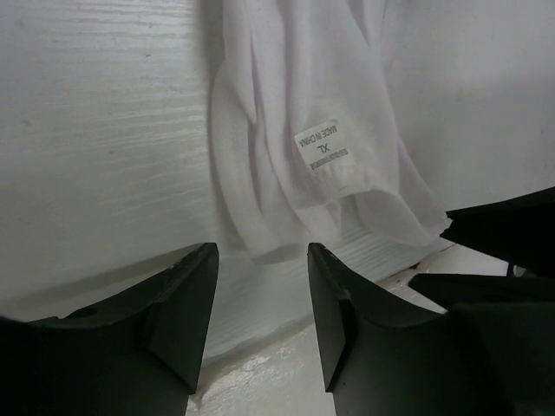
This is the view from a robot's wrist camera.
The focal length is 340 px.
depth check: pixel [245, 210] vs pixel [136, 124], which is farther Answer: pixel [245, 210]
which is deeper pixel [231, 310] or pixel [142, 87] Answer: pixel [231, 310]
What's the camera's distance to pixel [258, 165]? Roughly is fine. Answer: ~6 inches
Estimate depth: pixel [363, 132]. Roughly is fine. Answer: ~6 inches
At what distance from the camera does pixel [198, 239] appear? Roughly is fine. Answer: ~6 inches
How far is pixel [142, 87] located from pixel [363, 132]? Roughly is fine. Answer: ~4 inches
